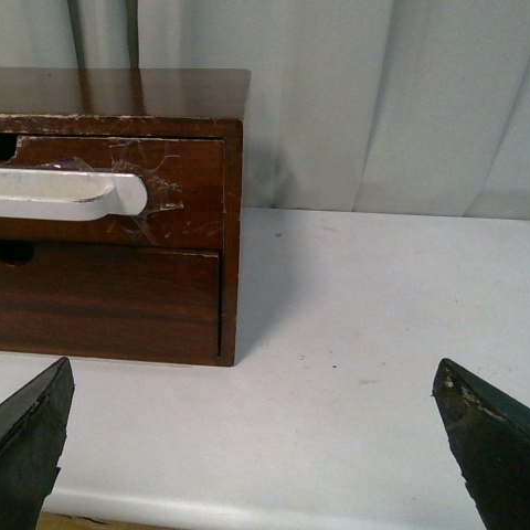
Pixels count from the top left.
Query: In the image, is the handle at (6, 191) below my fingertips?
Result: nope
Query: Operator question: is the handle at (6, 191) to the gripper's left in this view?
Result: yep
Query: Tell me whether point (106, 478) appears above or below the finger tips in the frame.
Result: below
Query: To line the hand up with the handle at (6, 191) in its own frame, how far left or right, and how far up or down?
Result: left: 14.7 cm / down: 3.3 cm
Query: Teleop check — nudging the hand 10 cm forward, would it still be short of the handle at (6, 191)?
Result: yep
